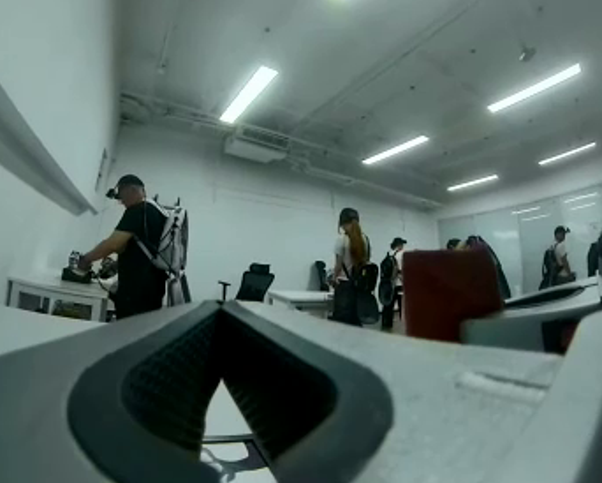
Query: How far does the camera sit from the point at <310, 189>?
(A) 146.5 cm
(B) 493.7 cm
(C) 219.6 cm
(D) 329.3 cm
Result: B
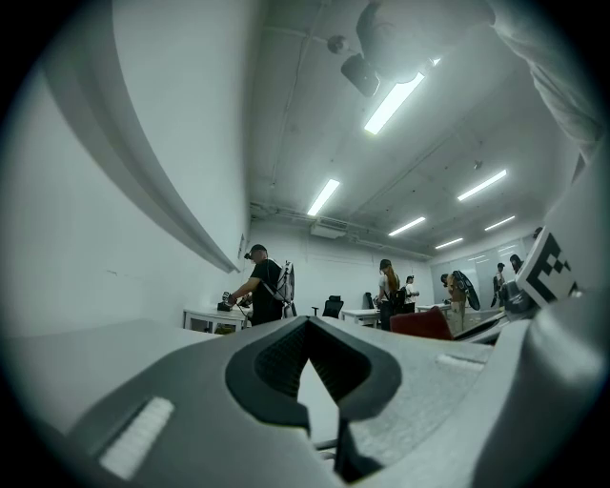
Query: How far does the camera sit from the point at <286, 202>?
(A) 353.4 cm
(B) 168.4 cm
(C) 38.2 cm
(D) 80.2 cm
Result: A
